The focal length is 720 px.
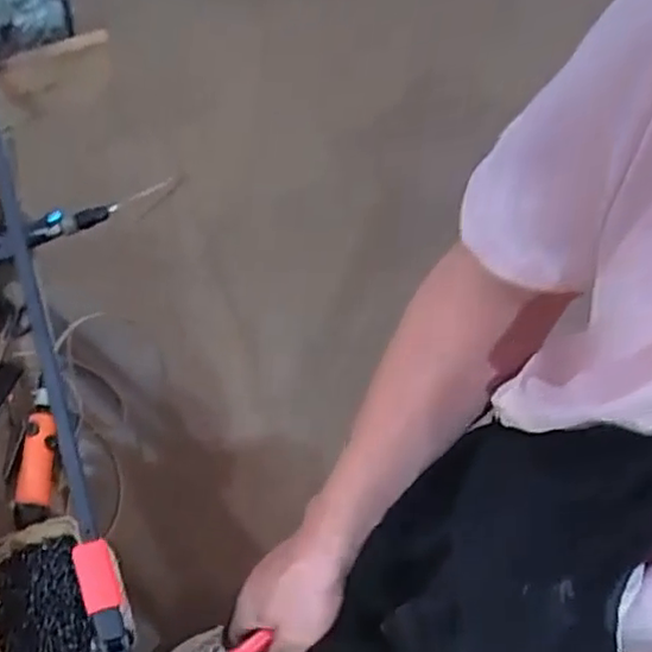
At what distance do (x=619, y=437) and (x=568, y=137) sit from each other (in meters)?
0.129

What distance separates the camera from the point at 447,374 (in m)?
0.548

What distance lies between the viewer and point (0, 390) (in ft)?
2.987

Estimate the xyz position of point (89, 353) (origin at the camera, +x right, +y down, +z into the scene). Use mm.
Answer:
(-581, 67, 1697)

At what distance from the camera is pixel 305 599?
0.556 metres

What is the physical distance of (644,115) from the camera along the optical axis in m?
0.320

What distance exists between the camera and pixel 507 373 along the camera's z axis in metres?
0.555

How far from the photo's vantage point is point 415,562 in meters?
0.637

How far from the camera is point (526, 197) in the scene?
0.400 m

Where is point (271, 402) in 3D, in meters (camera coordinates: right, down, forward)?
(-0.150, 0.198, 1.822)

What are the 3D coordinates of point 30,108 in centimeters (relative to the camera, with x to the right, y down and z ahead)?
(-44.5, -31.8, 107.1)

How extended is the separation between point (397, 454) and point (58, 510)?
470 millimetres

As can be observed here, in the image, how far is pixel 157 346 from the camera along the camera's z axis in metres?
1.917

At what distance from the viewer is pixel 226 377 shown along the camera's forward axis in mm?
2068

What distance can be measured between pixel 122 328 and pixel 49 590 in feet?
3.908
